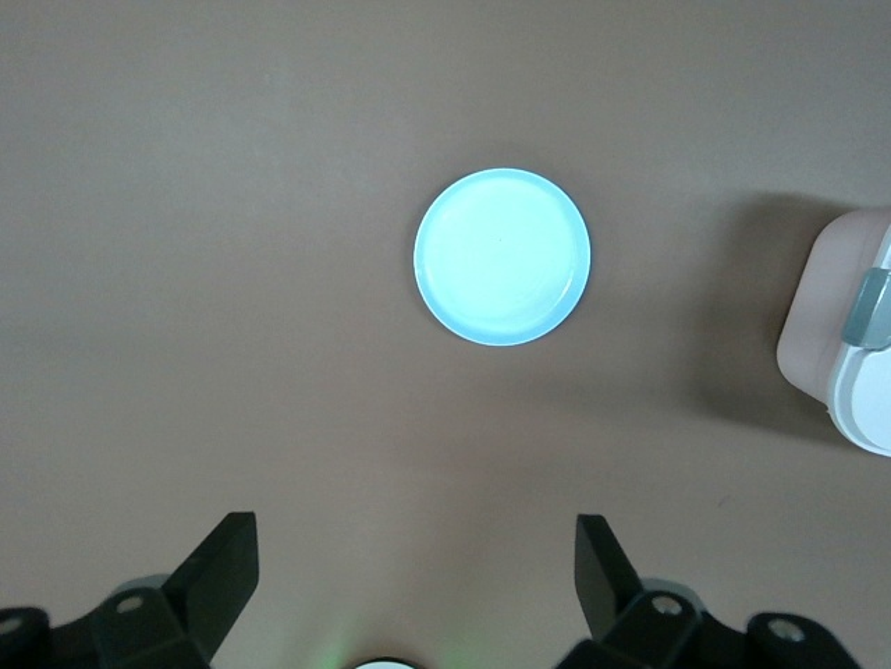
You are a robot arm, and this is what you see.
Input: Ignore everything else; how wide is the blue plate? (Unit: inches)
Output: 7.3in
